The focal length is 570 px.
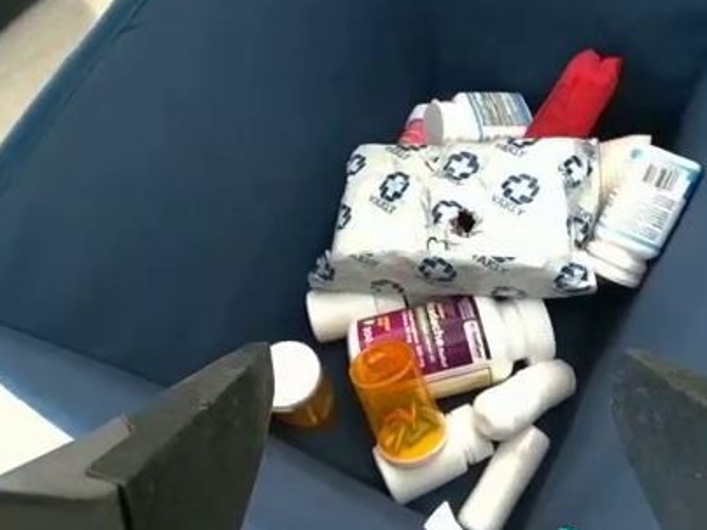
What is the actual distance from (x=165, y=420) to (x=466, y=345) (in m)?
0.305

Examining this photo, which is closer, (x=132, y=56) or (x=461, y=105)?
(x=132, y=56)

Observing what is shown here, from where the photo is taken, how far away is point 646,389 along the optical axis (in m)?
0.088

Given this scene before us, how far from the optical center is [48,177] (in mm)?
263

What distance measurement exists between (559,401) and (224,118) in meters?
0.277

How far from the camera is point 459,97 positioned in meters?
0.473

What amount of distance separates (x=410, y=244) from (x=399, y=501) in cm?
16.2

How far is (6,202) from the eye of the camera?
0.249 metres

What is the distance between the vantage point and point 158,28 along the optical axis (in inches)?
11.45

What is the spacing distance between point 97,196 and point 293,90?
0.151 m

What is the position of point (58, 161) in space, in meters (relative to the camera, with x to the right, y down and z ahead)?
(-0.133, -0.047, 0.265)

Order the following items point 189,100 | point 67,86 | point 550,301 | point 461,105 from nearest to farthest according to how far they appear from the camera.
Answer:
point 67,86 → point 189,100 → point 550,301 → point 461,105

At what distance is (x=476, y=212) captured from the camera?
0.370 m

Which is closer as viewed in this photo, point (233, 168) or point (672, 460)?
point (672, 460)

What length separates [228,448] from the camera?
84 millimetres

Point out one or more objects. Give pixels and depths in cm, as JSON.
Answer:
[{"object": "white patterned packet", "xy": [464, 212], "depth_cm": 37.2}]

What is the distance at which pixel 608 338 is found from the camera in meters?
0.365

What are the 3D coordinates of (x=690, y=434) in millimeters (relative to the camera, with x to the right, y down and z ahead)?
(48, 24, 78)
